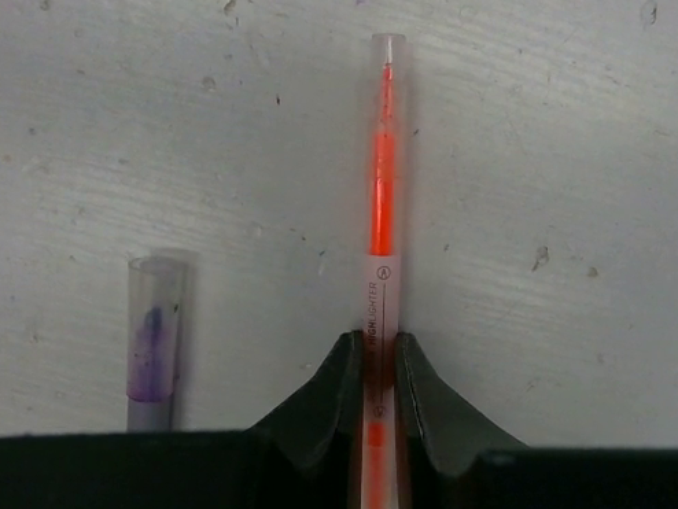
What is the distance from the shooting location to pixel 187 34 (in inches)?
5.27

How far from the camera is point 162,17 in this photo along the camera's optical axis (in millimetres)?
133

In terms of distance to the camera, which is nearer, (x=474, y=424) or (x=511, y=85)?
(x=474, y=424)

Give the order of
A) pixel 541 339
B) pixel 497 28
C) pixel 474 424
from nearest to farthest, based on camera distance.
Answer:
pixel 474 424 < pixel 497 28 < pixel 541 339

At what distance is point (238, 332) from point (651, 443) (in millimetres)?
127

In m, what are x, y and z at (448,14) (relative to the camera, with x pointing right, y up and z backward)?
(0.026, 0.058, -0.128)

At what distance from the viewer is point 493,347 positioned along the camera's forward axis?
150mm

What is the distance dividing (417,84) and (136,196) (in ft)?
0.257

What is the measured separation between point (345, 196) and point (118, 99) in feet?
0.202

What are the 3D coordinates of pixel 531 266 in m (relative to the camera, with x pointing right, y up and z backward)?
(0.052, -0.003, -0.143)

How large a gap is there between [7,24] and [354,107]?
0.283ft

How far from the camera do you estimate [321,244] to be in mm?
146

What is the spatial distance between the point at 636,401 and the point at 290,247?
0.110m

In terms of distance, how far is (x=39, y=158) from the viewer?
145mm

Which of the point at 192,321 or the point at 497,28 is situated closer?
the point at 497,28

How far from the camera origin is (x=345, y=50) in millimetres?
132

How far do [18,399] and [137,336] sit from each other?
44mm

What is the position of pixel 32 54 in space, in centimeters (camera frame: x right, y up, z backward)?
(-7.5, 4.9, -13.8)

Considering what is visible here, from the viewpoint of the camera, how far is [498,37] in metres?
0.128

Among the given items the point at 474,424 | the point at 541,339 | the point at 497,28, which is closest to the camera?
the point at 474,424

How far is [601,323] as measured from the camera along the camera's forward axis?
145 millimetres

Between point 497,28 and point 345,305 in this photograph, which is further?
point 345,305

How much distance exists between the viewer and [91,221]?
14.9cm
